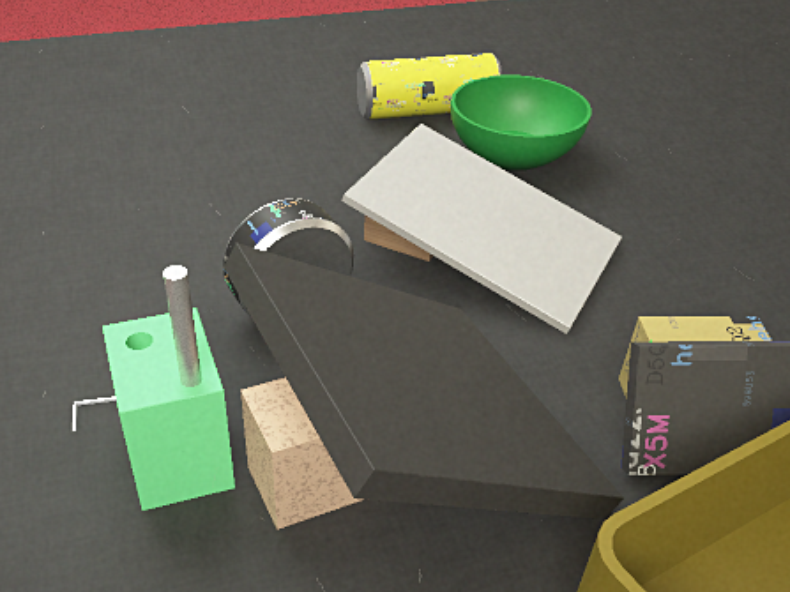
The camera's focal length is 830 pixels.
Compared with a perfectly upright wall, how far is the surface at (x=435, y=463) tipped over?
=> 58 degrees.
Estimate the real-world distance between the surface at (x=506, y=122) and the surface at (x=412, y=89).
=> 9 cm.
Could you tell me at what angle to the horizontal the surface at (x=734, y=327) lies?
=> 0 degrees.
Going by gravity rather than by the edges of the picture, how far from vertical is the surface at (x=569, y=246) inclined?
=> 74 degrees.
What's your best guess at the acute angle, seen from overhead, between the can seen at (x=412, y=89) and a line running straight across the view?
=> 14 degrees.
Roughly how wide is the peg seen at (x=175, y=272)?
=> 1 cm.
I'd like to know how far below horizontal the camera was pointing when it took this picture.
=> 38 degrees.
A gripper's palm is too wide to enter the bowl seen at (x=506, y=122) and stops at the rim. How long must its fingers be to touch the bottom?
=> 4 cm.
